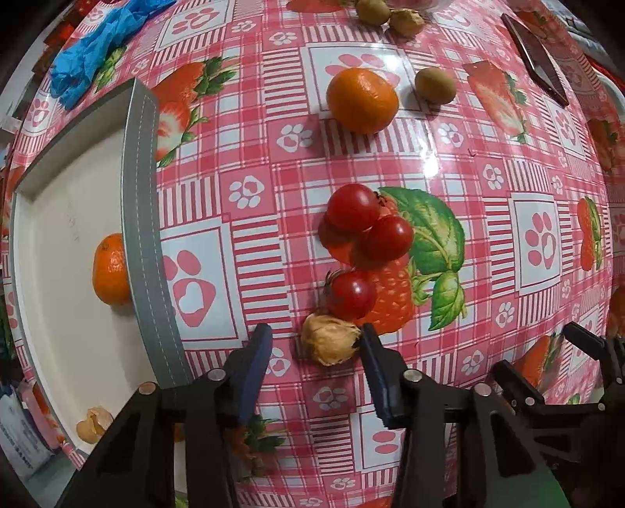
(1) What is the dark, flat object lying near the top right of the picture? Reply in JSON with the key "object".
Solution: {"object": "phone"}
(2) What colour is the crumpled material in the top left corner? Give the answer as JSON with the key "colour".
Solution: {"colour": "blue"}
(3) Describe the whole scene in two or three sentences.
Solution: A table is covered with a patterned cloth, and several pieces of fruit and some small tomatoes are spread out on it. A shallow box on the left holds an orange citrus fruit and a papery husked fruit. Black gripper fingers reach in from the bottom of the view.
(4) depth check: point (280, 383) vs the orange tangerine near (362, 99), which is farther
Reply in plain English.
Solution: Point (280, 383) is farther.
